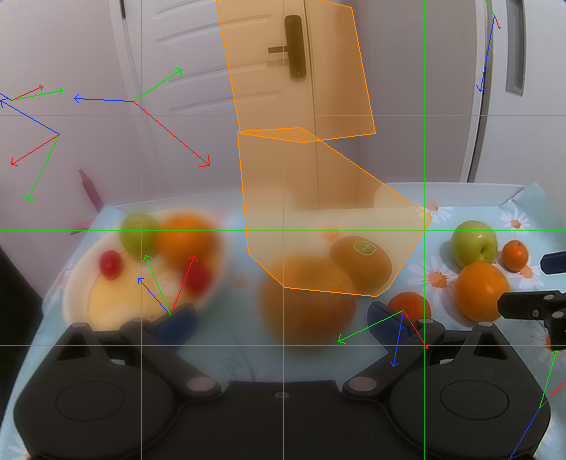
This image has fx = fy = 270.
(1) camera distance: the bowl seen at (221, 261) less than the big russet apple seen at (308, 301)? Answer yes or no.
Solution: No.
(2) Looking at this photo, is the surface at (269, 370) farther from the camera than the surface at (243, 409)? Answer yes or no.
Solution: Yes.
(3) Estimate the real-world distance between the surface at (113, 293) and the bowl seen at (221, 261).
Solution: Approx. 141 mm.
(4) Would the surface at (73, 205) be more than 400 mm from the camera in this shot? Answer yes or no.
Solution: Yes.
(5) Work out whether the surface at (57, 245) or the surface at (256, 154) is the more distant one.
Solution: The surface at (256, 154).
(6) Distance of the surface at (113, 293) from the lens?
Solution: Approx. 261 mm.
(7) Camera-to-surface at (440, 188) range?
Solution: Approx. 325 mm.
